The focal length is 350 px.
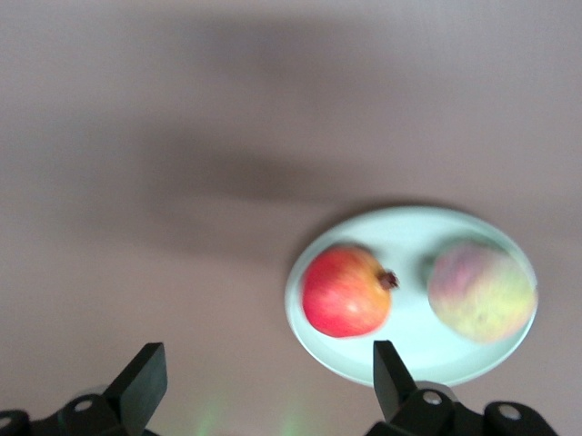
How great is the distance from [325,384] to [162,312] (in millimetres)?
224

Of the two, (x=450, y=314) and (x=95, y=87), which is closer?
(x=450, y=314)

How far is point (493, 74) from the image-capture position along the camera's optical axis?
0.26 metres

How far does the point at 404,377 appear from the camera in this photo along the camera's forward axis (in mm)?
117

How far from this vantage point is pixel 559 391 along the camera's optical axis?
39.6 cm

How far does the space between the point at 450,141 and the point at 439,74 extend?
2.11 inches

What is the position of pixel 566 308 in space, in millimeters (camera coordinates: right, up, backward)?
(269, -88, -343)

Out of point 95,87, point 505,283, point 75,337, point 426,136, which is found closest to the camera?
point 505,283

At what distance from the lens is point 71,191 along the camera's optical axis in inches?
14.24

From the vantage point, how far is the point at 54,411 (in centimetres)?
58.1

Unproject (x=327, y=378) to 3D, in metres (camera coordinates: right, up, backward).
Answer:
(0.044, -0.201, -0.443)

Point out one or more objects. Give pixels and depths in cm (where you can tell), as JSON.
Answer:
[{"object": "plate", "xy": [400, 350]}, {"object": "peach-like fruit", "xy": [480, 291], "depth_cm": 26.5}]

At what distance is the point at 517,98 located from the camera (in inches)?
10.28

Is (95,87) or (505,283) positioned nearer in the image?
(505,283)

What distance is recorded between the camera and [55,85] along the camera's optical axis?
1.015ft

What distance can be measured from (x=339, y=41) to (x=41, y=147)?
0.985 ft

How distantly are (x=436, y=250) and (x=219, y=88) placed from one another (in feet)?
0.79

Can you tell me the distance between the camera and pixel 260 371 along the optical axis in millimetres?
455
